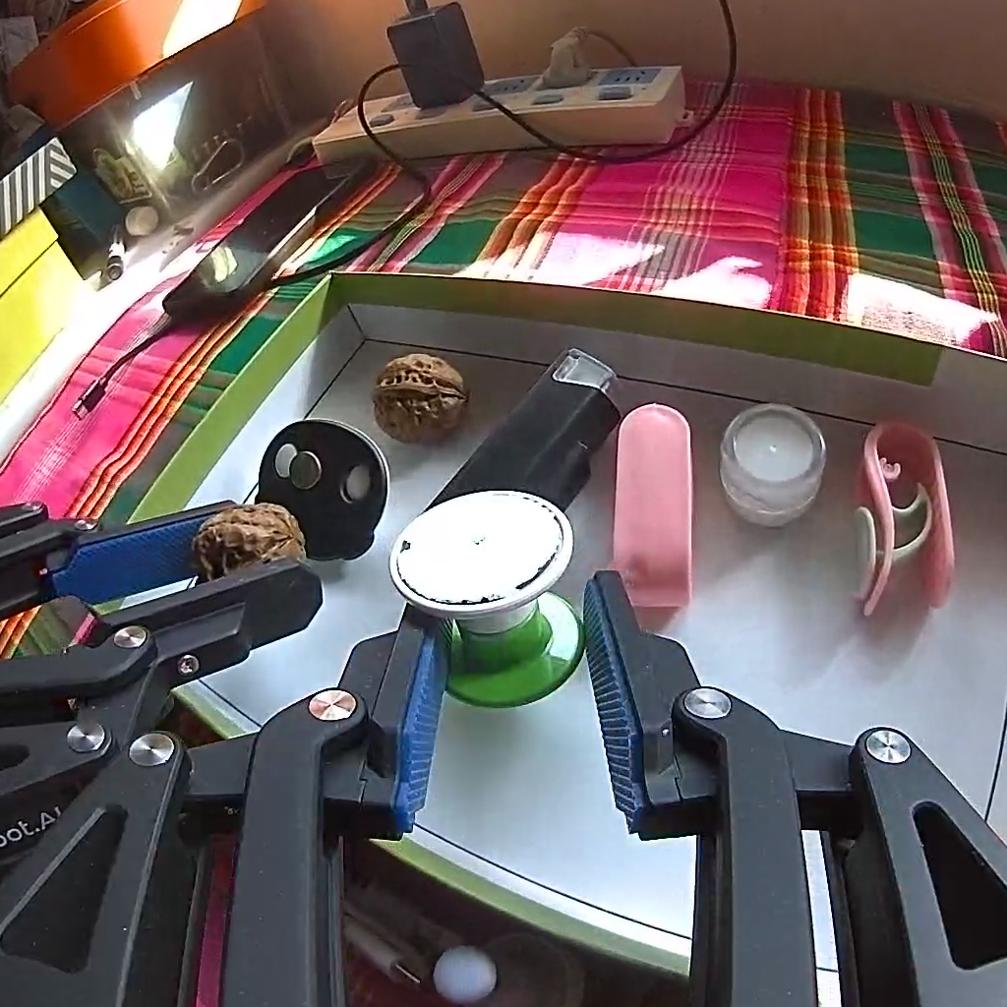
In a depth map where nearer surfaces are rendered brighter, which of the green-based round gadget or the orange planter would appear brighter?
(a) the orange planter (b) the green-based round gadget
(b)
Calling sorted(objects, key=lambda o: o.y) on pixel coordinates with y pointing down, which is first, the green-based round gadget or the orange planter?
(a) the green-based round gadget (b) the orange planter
(b)
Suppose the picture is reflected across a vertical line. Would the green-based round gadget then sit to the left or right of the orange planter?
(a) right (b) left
(b)
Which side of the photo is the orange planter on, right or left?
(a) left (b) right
(a)
